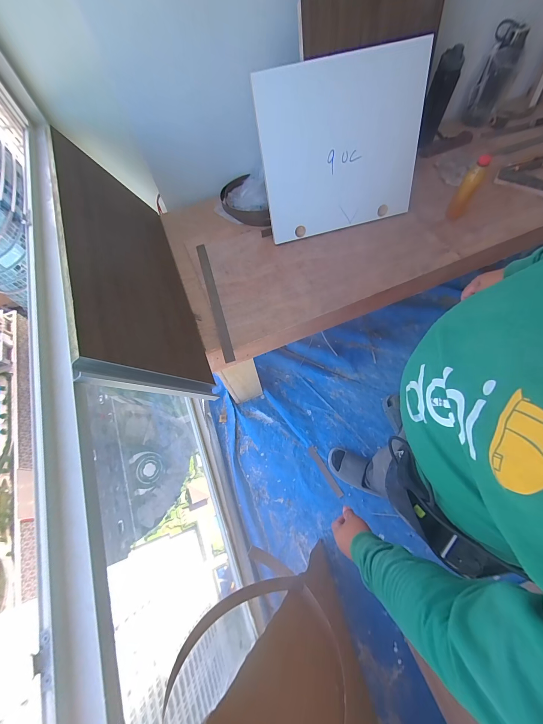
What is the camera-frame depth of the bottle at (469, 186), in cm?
84.5
